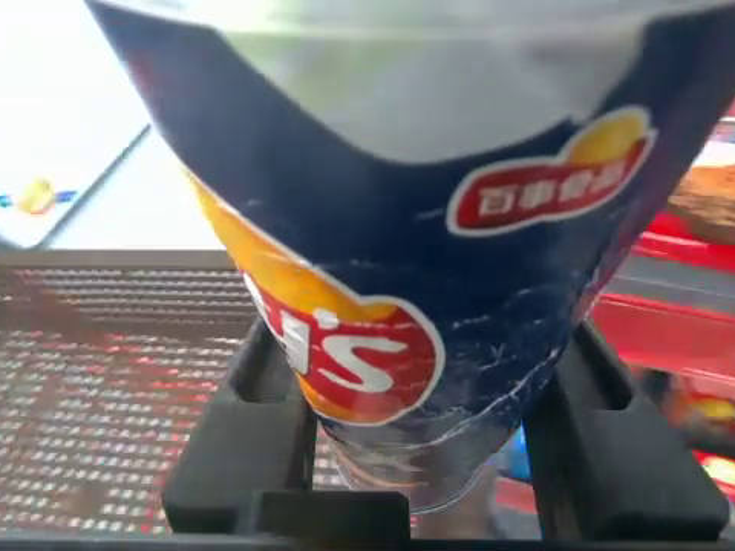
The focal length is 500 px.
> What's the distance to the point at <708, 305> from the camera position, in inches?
10.2 inches from the camera.
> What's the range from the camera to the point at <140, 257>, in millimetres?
410 millimetres from the camera.
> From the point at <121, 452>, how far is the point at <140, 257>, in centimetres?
approx 15.5 centimetres
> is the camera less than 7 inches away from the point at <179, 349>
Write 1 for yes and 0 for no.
0
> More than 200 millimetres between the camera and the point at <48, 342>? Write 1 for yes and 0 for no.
1
